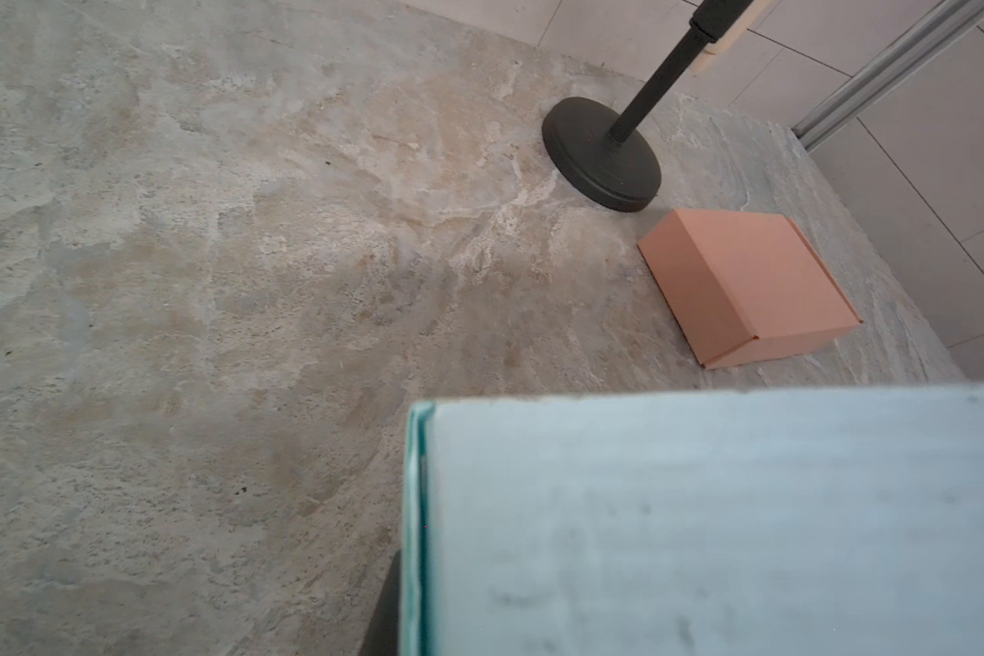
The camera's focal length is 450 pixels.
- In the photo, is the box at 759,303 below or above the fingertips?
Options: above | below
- above
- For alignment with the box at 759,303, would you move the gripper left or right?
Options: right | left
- right
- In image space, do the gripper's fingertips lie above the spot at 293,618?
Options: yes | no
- yes
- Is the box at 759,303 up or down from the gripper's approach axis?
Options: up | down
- down
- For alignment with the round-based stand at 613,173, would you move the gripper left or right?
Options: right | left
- right
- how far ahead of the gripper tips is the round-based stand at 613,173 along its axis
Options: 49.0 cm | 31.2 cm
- 31.2 cm
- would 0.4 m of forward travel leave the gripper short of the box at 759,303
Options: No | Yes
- No
